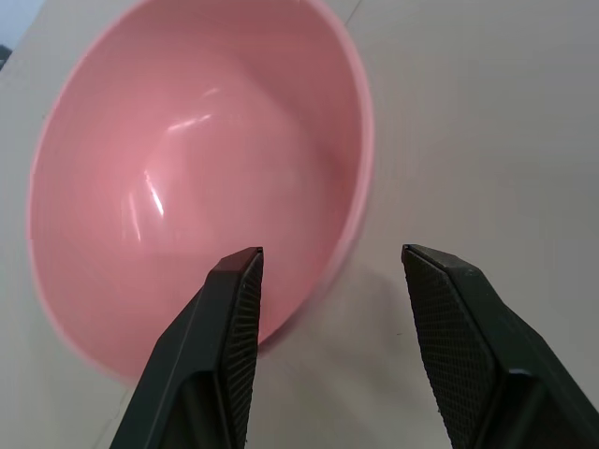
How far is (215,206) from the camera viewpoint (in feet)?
0.569

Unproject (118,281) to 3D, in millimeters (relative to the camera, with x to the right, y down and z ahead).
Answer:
(-81, 25, 165)

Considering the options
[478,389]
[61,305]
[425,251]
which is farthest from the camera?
[61,305]

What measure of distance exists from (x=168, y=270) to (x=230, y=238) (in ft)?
0.113

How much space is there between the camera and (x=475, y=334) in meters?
0.063

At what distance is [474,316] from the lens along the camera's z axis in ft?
0.215

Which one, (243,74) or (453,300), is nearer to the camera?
(453,300)

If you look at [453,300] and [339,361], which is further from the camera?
[339,361]

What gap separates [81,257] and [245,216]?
7.6 centimetres

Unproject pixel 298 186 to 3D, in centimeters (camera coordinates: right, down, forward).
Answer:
(0.0, -1.7, 15.4)

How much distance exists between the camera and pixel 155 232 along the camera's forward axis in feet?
0.588

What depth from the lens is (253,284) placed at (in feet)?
0.279

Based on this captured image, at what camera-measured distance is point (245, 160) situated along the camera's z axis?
171mm

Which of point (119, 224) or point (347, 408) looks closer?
point (347, 408)

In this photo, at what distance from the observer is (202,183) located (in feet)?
0.588

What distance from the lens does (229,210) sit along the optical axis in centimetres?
17.0

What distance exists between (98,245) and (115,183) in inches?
1.26

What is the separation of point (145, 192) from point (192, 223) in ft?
0.101

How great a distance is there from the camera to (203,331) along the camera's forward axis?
0.064m

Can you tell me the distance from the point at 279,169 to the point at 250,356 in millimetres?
99

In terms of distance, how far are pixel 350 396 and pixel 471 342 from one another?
60 mm

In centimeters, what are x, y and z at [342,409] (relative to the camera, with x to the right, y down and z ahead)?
(1.3, 5.7, 11.4)

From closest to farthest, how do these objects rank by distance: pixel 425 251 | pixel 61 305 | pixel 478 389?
1. pixel 478 389
2. pixel 425 251
3. pixel 61 305
